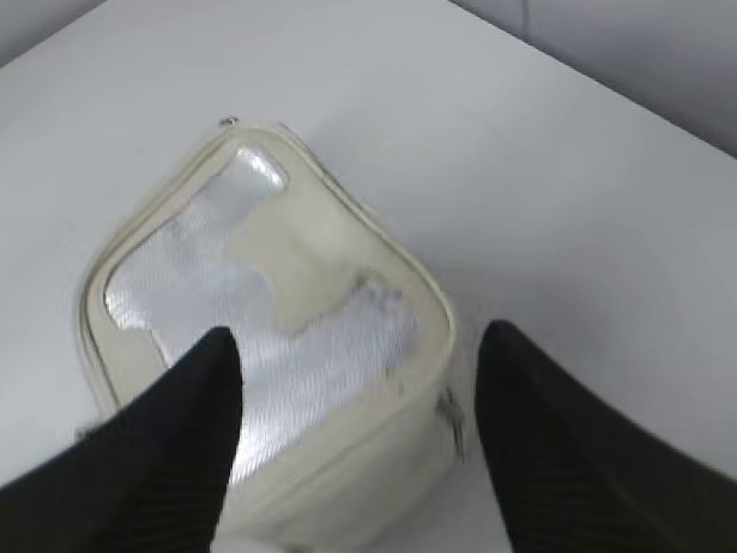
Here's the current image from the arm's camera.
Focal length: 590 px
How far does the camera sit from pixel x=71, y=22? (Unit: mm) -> 683 mm.
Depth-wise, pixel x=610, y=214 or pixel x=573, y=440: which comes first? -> Pixel x=573, y=440.
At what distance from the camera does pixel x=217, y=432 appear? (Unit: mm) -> 104 mm.
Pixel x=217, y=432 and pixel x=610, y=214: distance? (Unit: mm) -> 353 mm.
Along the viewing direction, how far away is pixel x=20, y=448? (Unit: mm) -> 419 mm.
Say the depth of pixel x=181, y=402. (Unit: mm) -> 90 mm.
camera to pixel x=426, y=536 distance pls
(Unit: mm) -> 331 mm.
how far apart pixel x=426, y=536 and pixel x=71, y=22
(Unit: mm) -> 680 mm.
